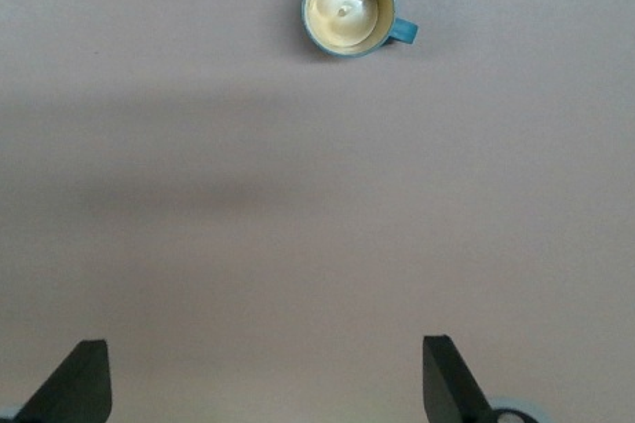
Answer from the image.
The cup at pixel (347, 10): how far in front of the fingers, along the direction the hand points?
Approximately 0.410 m.
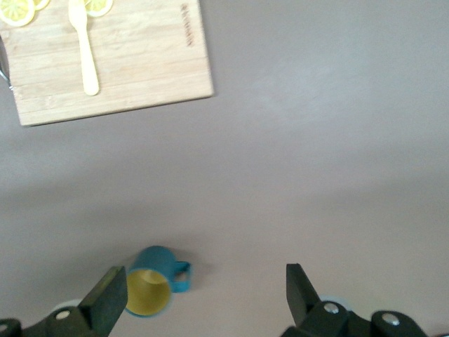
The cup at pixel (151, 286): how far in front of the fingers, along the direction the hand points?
Approximately 0.282 m.
